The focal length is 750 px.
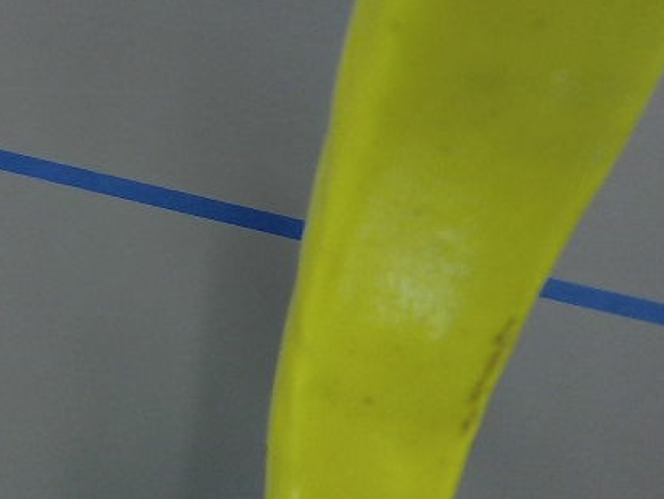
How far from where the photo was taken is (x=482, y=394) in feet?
0.50

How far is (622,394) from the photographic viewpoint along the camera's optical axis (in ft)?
1.21

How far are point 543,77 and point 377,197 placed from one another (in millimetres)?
37

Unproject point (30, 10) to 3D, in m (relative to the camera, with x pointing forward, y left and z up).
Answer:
(0.337, 0.142, 0.112)

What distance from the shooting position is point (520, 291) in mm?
140

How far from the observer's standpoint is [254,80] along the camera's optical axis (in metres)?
0.34

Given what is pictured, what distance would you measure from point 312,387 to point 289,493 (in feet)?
0.06

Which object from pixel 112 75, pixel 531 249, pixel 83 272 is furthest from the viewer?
pixel 83 272

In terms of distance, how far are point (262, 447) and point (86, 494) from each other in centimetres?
10.0

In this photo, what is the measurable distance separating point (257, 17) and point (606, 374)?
0.23 meters

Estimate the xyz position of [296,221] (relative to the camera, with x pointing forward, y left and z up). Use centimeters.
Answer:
(35.5, 1.7, 1.3)

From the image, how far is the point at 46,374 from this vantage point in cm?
38.3

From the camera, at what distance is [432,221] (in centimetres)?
13.1

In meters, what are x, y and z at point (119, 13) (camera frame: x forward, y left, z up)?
(0.335, 0.098, 0.109)

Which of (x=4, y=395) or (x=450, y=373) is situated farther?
(x=4, y=395)

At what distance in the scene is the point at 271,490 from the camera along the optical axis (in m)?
0.13

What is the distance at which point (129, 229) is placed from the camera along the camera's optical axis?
0.36 meters

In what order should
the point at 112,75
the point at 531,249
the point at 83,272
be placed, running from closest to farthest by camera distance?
the point at 531,249 → the point at 112,75 → the point at 83,272

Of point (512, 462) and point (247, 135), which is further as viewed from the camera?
point (512, 462)

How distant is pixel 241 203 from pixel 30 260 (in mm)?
113

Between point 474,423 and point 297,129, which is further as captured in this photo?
point 297,129

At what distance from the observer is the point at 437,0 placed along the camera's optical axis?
132 millimetres

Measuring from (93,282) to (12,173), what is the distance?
67mm
